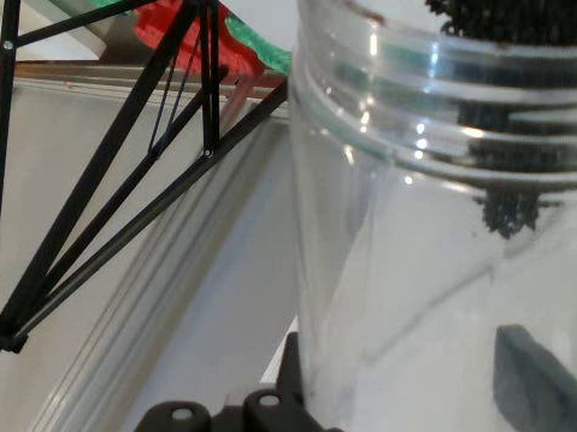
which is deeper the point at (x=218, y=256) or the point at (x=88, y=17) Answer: I'd go with the point at (x=218, y=256).
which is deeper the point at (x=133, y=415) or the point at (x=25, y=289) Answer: I'd go with the point at (x=133, y=415).
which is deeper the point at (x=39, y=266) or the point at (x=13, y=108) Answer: I'd go with the point at (x=13, y=108).
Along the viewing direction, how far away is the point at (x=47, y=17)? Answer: Its depth is about 45.6 inches.
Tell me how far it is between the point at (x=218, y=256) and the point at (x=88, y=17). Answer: Best guess: 14.8 inches.
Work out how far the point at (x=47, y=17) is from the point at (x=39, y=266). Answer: I'd say 20.7 inches.
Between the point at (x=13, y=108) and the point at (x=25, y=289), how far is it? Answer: That's roughly 68.7 inches.
